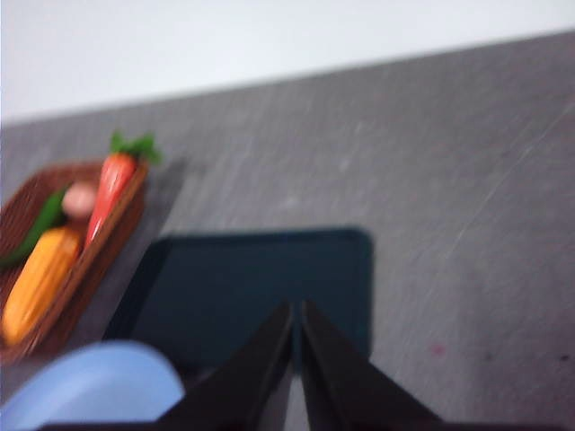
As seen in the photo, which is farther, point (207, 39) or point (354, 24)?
point (207, 39)

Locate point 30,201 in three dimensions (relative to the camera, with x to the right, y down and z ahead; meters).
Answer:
(-0.362, -0.017, 0.556)

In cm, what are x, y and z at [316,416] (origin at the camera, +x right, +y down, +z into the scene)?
(0.5, 4.6, 9.3)

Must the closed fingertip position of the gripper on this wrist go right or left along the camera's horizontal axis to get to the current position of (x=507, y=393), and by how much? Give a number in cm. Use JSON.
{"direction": "right", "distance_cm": 15.4}

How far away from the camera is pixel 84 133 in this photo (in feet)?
2.596

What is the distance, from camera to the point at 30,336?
0.362m

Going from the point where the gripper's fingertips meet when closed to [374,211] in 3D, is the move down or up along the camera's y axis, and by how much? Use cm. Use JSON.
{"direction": "up", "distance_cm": 3.3}

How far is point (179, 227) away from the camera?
0.517 meters

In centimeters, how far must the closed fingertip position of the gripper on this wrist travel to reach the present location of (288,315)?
1.4

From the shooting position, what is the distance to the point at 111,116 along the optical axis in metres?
0.821

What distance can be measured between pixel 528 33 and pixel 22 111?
1.007 metres

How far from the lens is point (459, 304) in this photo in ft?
1.164

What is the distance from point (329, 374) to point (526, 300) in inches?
12.92

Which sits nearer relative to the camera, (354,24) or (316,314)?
(316,314)

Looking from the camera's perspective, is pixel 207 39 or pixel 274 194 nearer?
pixel 274 194

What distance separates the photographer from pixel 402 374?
1.061ft

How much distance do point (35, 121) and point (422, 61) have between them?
0.818 metres

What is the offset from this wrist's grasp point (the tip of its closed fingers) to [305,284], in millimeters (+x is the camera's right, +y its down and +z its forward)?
(10, 40, 281)

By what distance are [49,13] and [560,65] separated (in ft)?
2.735

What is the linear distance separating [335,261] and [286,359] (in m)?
0.319

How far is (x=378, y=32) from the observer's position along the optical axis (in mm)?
669

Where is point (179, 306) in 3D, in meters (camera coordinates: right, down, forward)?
(-0.120, 0.096, 0.422)

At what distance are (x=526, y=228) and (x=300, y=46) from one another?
1.583 ft

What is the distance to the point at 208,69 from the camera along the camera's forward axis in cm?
75.8

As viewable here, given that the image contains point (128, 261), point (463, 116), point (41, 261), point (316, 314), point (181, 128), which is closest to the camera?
point (316, 314)

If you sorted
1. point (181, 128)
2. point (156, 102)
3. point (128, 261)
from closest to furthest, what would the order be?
point (128, 261)
point (181, 128)
point (156, 102)

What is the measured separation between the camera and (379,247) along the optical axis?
420mm
